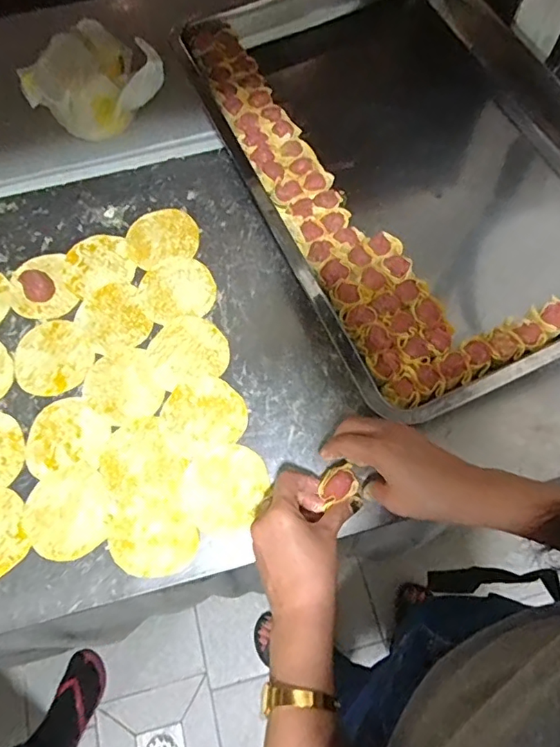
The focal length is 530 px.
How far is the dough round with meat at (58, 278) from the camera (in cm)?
57.7
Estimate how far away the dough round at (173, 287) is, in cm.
57.8
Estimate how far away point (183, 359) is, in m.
0.548
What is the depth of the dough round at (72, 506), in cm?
49.1
